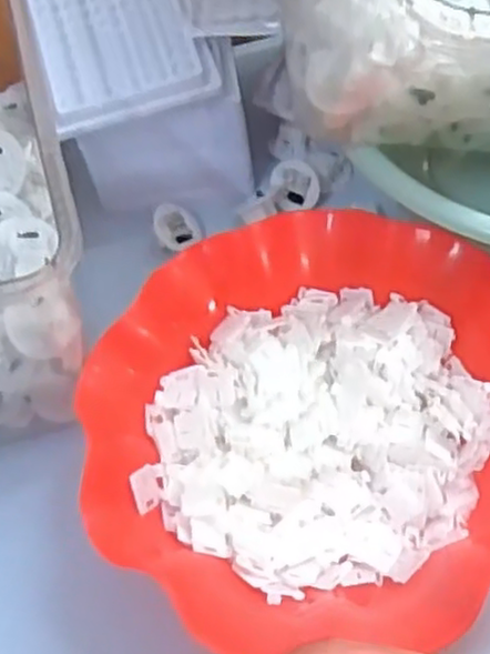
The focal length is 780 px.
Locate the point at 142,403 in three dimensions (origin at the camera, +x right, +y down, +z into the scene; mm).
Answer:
(-52, 39, 402)

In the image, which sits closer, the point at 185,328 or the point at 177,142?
the point at 185,328

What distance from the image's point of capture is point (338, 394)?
39.9cm

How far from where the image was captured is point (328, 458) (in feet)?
1.277

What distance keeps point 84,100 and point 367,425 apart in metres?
0.235

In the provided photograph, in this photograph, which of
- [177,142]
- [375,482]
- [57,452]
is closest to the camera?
[375,482]

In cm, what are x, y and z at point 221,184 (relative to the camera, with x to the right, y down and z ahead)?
(-1.4, -8.8, 51.7)

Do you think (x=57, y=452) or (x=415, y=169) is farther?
(x=415, y=169)

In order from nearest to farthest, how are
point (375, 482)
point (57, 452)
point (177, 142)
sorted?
point (375, 482)
point (57, 452)
point (177, 142)

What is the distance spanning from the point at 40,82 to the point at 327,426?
208 millimetres

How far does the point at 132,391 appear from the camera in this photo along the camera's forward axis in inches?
15.78

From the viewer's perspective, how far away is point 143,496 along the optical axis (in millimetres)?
364

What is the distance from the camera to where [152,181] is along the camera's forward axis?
518 millimetres

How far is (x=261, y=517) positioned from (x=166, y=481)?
4.9 centimetres

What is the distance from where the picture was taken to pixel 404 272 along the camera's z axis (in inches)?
16.36

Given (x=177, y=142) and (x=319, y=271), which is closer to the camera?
(x=319, y=271)

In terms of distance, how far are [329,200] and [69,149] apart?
16.0cm

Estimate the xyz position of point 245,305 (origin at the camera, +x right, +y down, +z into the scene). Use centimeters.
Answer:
(0.1, -1.1, 43.3)

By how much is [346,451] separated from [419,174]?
19.4 centimetres

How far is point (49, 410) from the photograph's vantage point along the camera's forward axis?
1.358 feet

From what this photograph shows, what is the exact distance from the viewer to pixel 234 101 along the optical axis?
46.9 centimetres

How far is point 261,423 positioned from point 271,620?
4.03 inches

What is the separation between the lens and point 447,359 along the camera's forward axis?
405 mm
